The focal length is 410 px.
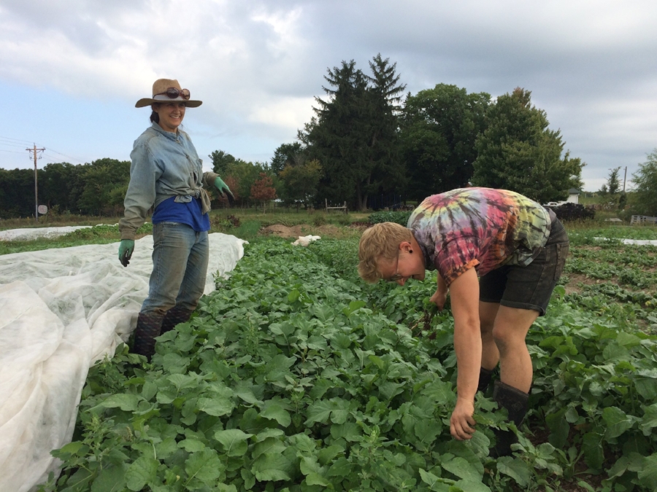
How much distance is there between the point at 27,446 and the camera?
1713 mm

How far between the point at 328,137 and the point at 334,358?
37419 millimetres

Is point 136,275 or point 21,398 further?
point 136,275

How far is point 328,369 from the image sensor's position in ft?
7.63

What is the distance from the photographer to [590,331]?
8.34 ft

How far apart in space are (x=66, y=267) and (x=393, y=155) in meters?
37.9

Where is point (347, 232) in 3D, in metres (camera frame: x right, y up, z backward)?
(0.90, 0.64, -19.17)

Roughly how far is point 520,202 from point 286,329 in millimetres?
1605

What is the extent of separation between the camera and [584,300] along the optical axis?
5355 millimetres

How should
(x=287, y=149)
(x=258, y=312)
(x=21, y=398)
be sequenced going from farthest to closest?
(x=287, y=149)
(x=258, y=312)
(x=21, y=398)

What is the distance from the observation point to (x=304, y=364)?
2.42 m

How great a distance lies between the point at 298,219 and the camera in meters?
23.1

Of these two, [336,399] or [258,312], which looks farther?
[258,312]

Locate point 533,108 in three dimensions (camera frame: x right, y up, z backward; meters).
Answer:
(15.30, 10.27, -30.84)

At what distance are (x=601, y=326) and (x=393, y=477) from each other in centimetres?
175

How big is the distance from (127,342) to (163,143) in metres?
1.48

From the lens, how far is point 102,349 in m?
2.55

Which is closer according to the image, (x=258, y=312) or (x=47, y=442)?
(x=47, y=442)

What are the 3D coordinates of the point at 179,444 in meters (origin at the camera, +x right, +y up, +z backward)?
(-0.57, -0.75, -1.57)

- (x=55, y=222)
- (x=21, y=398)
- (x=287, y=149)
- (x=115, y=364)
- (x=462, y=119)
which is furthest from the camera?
(x=287, y=149)

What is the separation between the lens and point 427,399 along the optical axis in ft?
6.51

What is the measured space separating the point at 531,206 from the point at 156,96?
260 cm

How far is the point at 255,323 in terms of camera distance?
2959 mm
